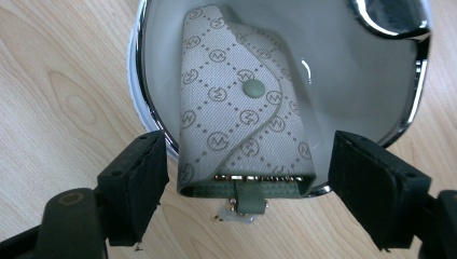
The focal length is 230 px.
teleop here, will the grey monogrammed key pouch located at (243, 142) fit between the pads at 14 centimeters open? yes
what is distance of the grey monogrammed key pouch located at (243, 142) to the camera 3.9 inches
